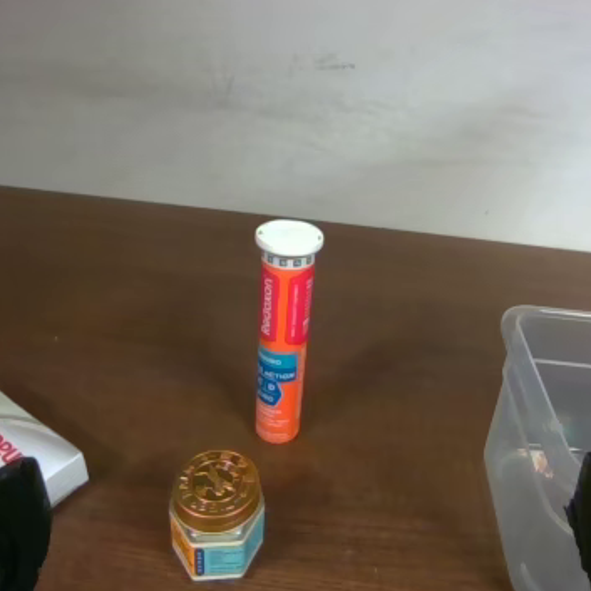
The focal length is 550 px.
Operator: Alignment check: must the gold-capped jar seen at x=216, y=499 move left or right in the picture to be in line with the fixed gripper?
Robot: right
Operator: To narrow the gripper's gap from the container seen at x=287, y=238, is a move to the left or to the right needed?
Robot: left
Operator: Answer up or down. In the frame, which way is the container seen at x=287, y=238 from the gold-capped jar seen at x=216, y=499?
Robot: up
